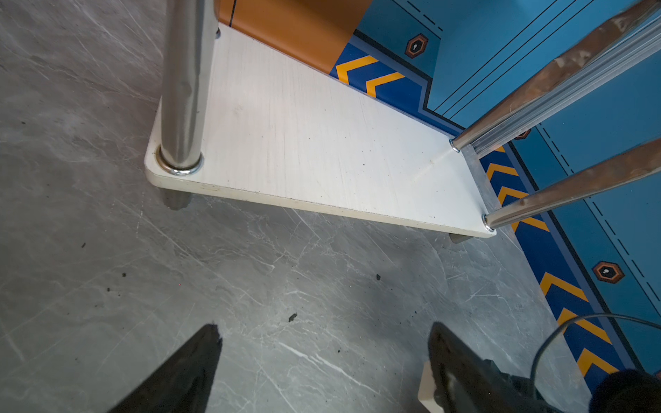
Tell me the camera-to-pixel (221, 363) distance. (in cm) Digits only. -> 19.2
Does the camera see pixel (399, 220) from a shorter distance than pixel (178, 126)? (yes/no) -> No
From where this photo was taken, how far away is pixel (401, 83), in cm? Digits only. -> 55.7
